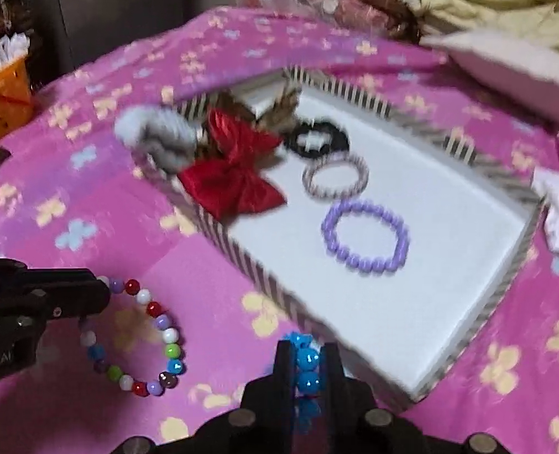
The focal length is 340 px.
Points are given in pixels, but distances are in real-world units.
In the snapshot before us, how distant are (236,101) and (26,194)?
0.264 metres

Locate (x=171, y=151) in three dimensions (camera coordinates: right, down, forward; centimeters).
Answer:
(-9.6, -6.8, 28.4)

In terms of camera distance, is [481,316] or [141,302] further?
[141,302]

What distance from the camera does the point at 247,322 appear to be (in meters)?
0.206

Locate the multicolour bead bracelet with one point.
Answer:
[151, 334]

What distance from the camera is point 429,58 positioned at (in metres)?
0.548

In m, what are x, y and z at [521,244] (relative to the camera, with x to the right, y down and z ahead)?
(0.188, 0.009, 0.216)

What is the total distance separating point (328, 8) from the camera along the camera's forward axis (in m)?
0.796

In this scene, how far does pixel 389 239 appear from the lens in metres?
0.245

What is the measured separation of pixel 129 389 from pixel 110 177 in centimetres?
22.4

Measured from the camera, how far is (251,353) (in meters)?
0.192

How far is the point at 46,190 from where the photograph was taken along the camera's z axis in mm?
313

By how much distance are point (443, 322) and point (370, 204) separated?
4.39 inches

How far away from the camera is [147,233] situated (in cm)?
26.2

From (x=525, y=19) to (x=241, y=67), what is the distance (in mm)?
721

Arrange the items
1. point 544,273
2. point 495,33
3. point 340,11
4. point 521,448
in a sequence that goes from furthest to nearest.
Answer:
1. point 340,11
2. point 495,33
3. point 544,273
4. point 521,448

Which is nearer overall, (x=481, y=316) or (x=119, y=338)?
(x=481, y=316)

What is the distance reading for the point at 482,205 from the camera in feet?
0.887
